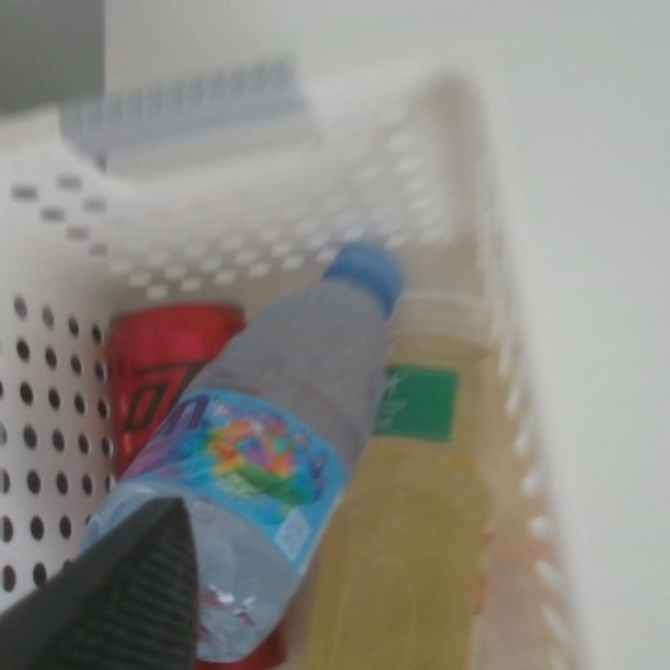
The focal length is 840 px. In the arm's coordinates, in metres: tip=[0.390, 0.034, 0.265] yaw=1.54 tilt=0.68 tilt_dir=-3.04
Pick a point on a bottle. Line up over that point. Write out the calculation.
Bottle: at (259, 438)
Where the gripper would land: (522, 570)
Error right in the picture ≈ -0.072 m
Error up in the picture ≈ 0.040 m
Picture right, in the arm's axes = (cos(yaw), sin(yaw)) = (cos(1.54), sin(1.54)) = (0.031, 1.000)
Picture up, in the arm's axes = (-sin(yaw), cos(yaw)) = (-1.000, 0.031)
Move = error right * picture right + error up * picture up = -0.072 * (0.031, 1.000) + 0.040 * (-1.000, 0.031) = (-0.042, -0.071) m
Goal = tip + move = (0.390, 0.034) + (-0.042, -0.071) = (0.348, -0.037) m
Distance to move = sqrt((-0.042)^2 + (-0.071)^2) = 0.082 m
Already lined up (within 0.02 m)? 0.082 >= 0.02, so no
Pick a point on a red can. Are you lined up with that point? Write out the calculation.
Red can: at (168, 337)
Where the gripper would land: (522, 570)
Error right in the picture ≈ -0.130 m
Error up in the picture ≈ 0.093 m
Picture right, in the arm's axes = (cos(yaw), sin(yaw)) = (cos(1.54), sin(1.54)) = (0.031, 1.000)
Picture up, in the arm's axes = (-sin(yaw), cos(yaw)) = (-1.000, 0.031)
Move = error right * picture right + error up * picture up = -0.130 * (0.031, 1.000) + 0.093 * (-1.000, 0.031) = (-0.097, -0.127) m
Goal = tip + move = (0.390, 0.034) + (-0.097, -0.127) = (0.293, -0.093) m
Distance to move = sqrt((-0.097)^2 + (-0.127)^2) = 0.160 m
Lined up (within 0.02 m)? 0.160 >= 0.02, so no
